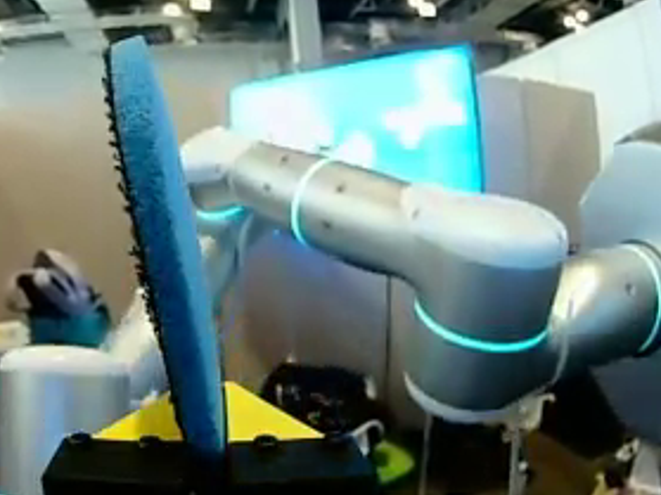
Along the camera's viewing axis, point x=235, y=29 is six hundred fifty-four centimetres out.
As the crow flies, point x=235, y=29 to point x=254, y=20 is thirty-two centimetres.
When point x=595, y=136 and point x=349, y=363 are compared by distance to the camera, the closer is point x=349, y=363.
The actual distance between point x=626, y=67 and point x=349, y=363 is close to two hundred forty centimetres.
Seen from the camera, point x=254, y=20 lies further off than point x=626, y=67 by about four hundred one centimetres.
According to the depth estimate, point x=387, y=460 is two hundred seventeen centimetres from the camera.
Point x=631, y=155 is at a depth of fifty centimetres.
